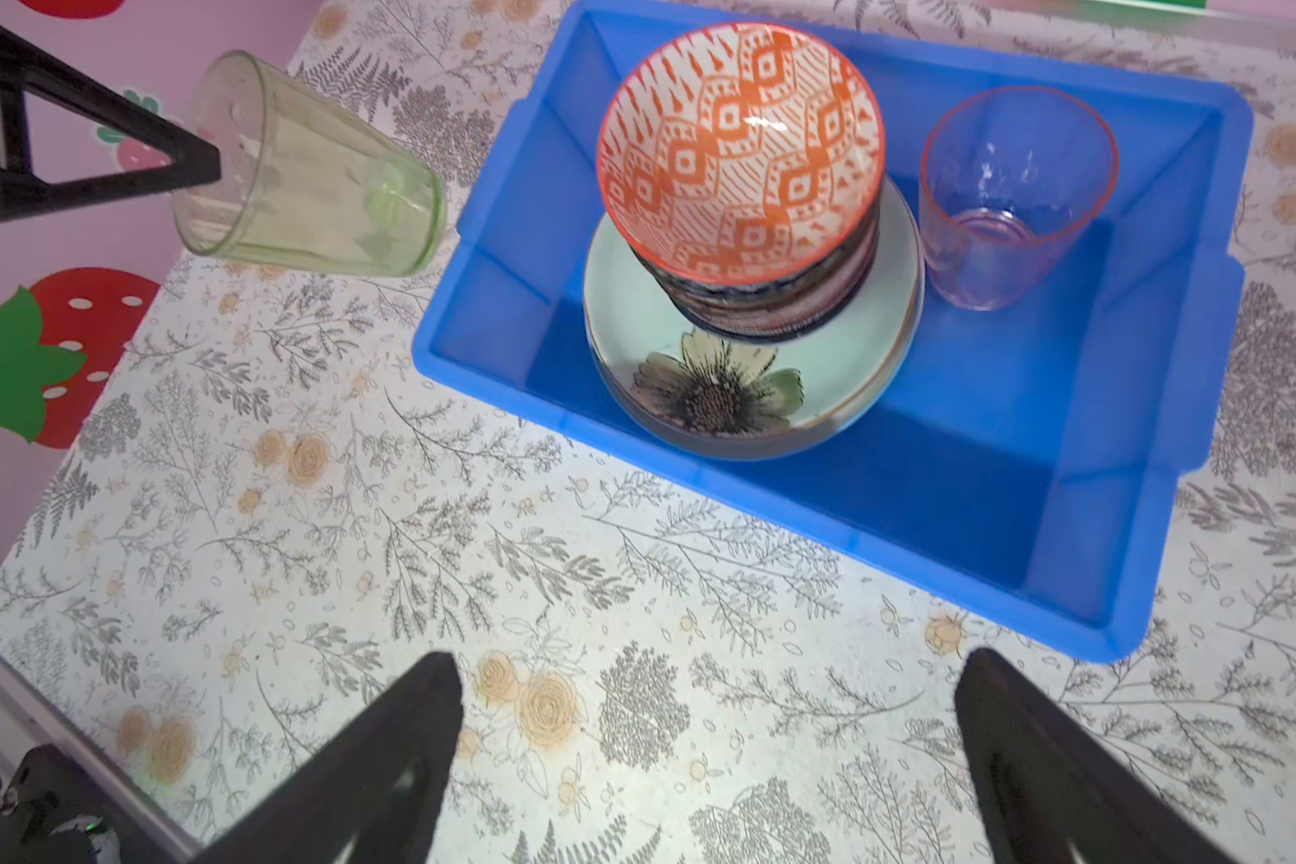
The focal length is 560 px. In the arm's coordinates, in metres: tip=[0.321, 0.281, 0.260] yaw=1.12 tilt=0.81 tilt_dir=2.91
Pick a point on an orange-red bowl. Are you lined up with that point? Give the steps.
Orange-red bowl: pixel (739, 153)
Going straight down, the gripper lands at: (798, 600)
Error right in the image ≈ -0.009 m
Error up in the image ≈ 0.201 m
Image right, in the arm's axes = (cos(yaw), sin(yaw)) = (cos(1.12), sin(1.12)) = (0.436, 0.900)
Image up, in the arm's axes = (-sin(yaw), cos(yaw)) = (-0.900, 0.436)
Move = error right × image right + error up × image up = -0.009 × (0.436, 0.900) + 0.201 × (-0.900, 0.436) = (-0.185, 0.080) m
New position = tip + move = (0.321, 0.281) + (-0.185, 0.080) = (0.136, 0.361) m
Distance to move = √((-0.185)² + 0.080²) = 0.202 m
Lined up (within 0.02 m)? 0.202 ≥ 0.02, so no
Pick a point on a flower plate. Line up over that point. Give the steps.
Flower plate: pixel (697, 392)
Going straight down, the gripper lands at: (798, 600)
Error right in the image ≈ -0.050 m
Error up in the image ≈ 0.109 m
Image right, in the arm's axes = (cos(yaw), sin(yaw)) = (cos(1.12), sin(1.12)) = (0.436, 0.900)
Image up, in the arm's axes = (-sin(yaw), cos(yaw)) = (-0.900, 0.436)
Move = error right × image right + error up × image up = -0.050 × (0.436, 0.900) + 0.109 × (-0.900, 0.436) = (-0.120, 0.003) m
New position = tip + move = (0.321, 0.281) + (-0.120, 0.003) = (0.201, 0.284) m
Distance to move = √((-0.120)² + 0.003²) = 0.120 m
Already lined up (within 0.02 m)? 0.120 ≥ 0.02, so no
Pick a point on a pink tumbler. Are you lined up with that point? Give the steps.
Pink tumbler: pixel (1015, 205)
Going straight down, the gripper lands at: (798, 600)
Error right in the image ≈ 0.138 m
Error up in the image ≈ 0.204 m
Image right, in the arm's axes = (cos(yaw), sin(yaw)) = (cos(1.12), sin(1.12)) = (0.436, 0.900)
Image up, in the arm's axes = (-sin(yaw), cos(yaw)) = (-0.900, 0.436)
Move = error right × image right + error up × image up = 0.138 × (0.436, 0.900) + 0.204 × (-0.900, 0.436) = (-0.123, 0.213) m
New position = tip + move = (0.321, 0.281) + (-0.123, 0.213) = (0.198, 0.494) m
Distance to move = √((-0.123)² + 0.213²) = 0.246 m
Lined up (within 0.02 m)? 0.246 ≥ 0.02, so no
